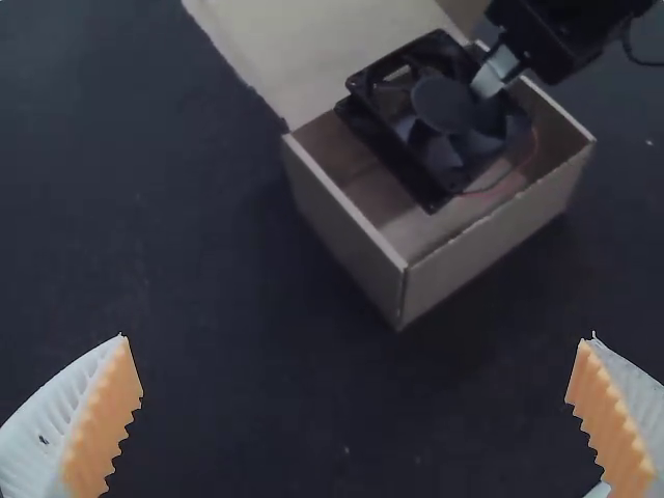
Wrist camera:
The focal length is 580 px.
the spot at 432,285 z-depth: 357 millimeters
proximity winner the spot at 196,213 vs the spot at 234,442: The spot at 234,442
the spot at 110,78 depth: 530 millimeters
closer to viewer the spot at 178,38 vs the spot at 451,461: The spot at 451,461
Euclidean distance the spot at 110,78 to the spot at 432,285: 413 millimeters
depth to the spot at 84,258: 423 millimeters
